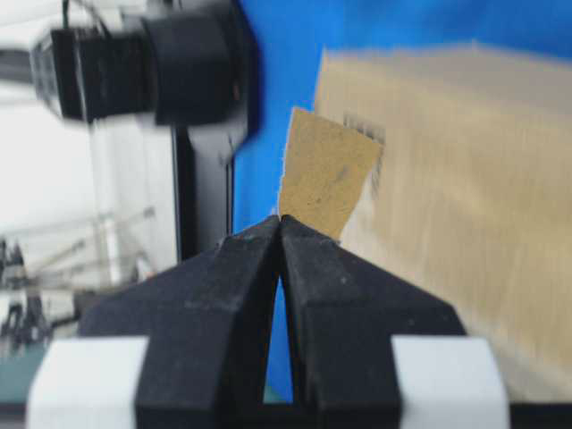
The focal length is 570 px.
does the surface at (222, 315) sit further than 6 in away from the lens No
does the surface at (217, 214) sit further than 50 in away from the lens No
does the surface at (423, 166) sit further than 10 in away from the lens No
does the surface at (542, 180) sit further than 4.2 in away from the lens Yes
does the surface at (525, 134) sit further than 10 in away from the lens No
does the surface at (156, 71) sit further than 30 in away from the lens No
